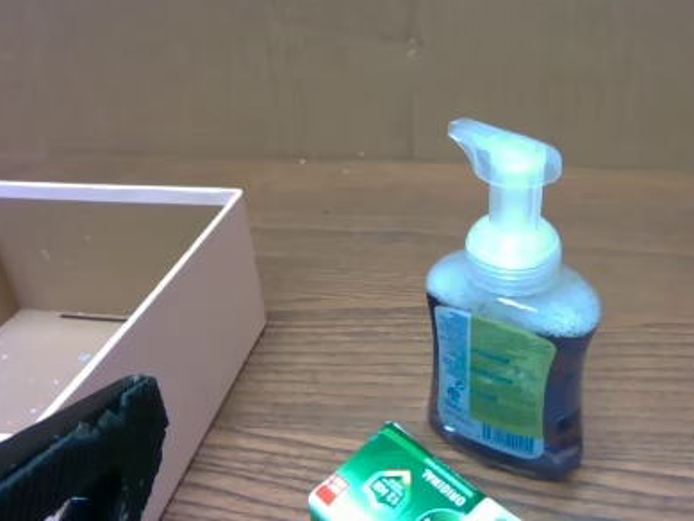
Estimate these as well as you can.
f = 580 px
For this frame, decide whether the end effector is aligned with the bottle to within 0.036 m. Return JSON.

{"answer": false}

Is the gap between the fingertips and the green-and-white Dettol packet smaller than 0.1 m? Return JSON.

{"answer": false}

